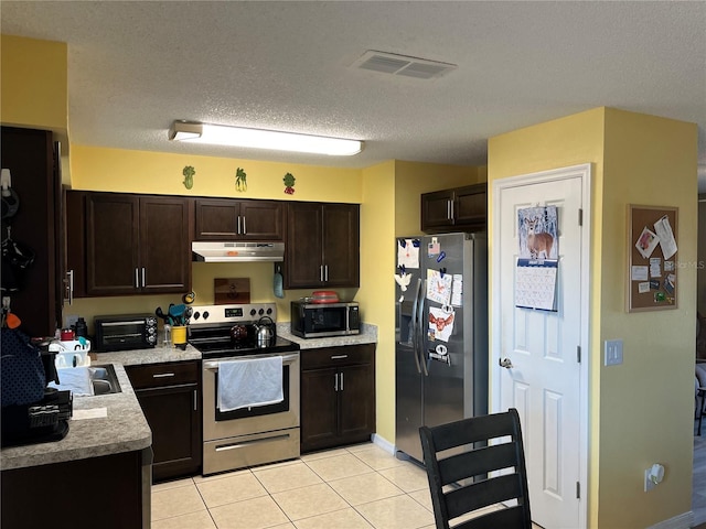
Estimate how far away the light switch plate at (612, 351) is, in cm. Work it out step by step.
Edge pixels: (613, 339), (613, 365)
True size ≈ 13.7 cm
Size in the image = 365 − 339 = 26 px
Focal length ≈ 550 px
Distance = focal length × true size / size in the image = 550 × 13.7 / 26 = 289.8 cm
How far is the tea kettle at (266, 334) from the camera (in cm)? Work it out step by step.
Edge pixels: (264, 316), (265, 348)
True size ≈ 26.3 cm
Size in the image = √((265 − 264)² + (348 − 316)²) = 32 px
Distance = focal length × true size / size in the image = 550 × 26.3 / 32 = 452.0 cm
